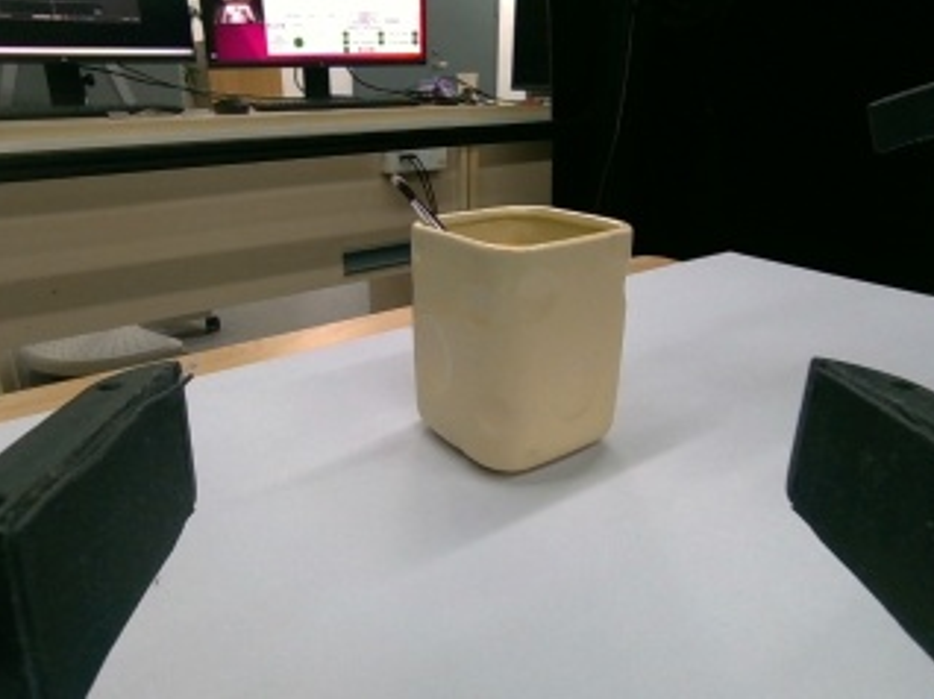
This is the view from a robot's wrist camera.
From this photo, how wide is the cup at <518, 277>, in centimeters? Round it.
approx. 10cm

